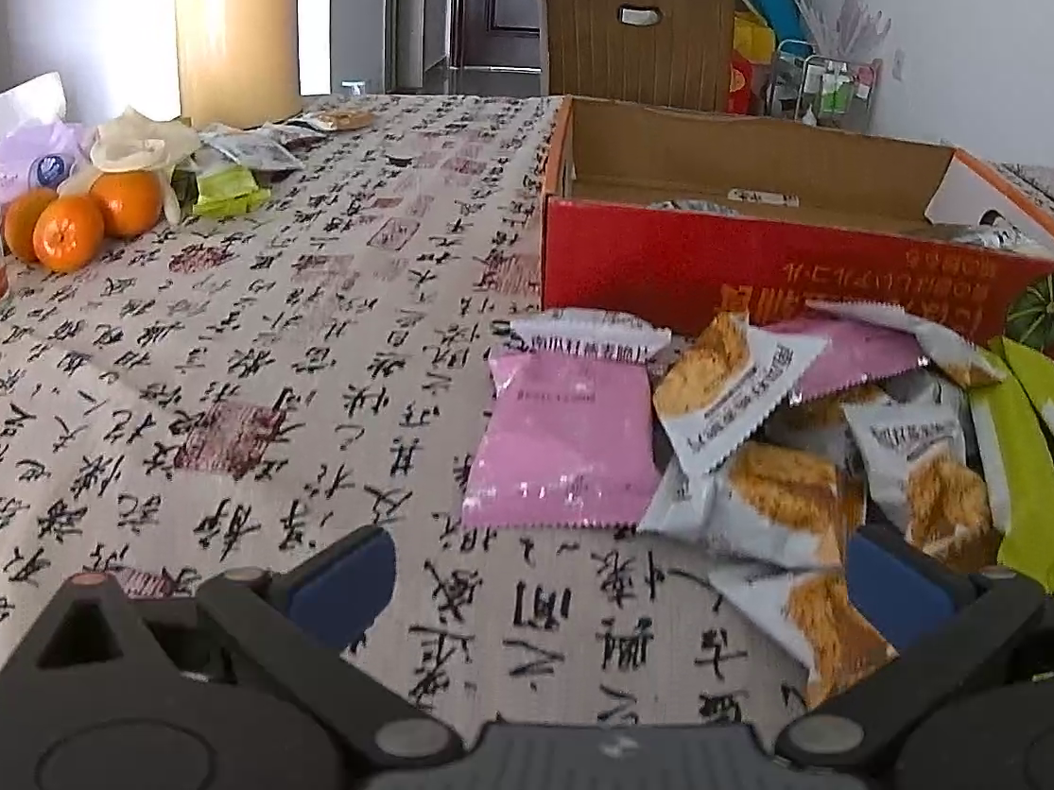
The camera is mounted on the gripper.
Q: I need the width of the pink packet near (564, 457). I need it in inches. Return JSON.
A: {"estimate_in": 2.4}
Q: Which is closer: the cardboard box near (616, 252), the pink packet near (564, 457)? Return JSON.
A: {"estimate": "pink packet"}
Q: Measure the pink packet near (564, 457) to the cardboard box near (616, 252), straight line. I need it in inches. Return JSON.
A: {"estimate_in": 4.7}
